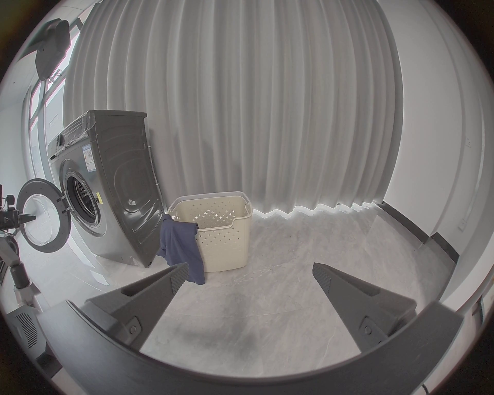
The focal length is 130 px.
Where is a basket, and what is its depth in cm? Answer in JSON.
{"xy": [222, 216], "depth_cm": 77.4}
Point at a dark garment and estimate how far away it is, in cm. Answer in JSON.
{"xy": [177, 236], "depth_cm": 45.6}
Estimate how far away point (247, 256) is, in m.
0.65
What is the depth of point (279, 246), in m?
0.82
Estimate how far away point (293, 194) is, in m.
1.04
